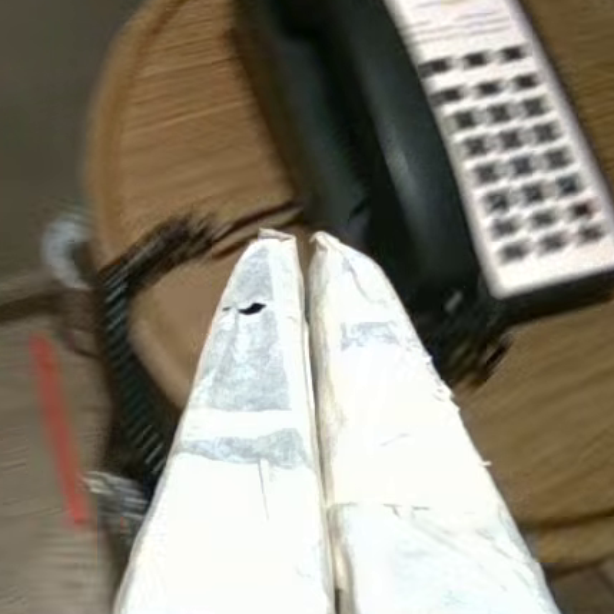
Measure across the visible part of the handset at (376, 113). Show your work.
Physical span ~ 4.1 cm
Endpoints: (340, 127), (425, 95)
Span in pixels = sqrt((425 - 340)**2 + (127 - 95)**2) = 91 px
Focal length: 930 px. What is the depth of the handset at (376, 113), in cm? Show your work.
Depth = focal length * physical span / span in pixels = 930 * 4.1 / 91 = 41.9 cm
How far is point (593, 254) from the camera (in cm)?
44.7
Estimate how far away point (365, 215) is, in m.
0.43
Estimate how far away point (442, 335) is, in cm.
41.4
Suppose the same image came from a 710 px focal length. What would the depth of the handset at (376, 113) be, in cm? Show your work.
Depth = focal length * physical span / span in pixels = 710 * 4.1 / 91 = 32.0 cm
